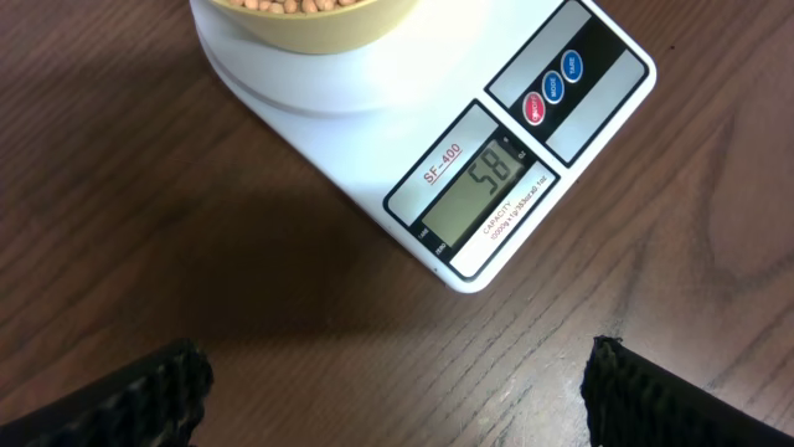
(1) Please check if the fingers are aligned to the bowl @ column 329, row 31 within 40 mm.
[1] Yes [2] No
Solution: 2
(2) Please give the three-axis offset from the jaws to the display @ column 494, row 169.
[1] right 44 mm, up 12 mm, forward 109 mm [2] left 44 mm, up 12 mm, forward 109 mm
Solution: 1
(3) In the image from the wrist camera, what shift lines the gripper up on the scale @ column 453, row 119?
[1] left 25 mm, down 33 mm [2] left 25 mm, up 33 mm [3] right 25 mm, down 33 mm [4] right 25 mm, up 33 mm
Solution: 4
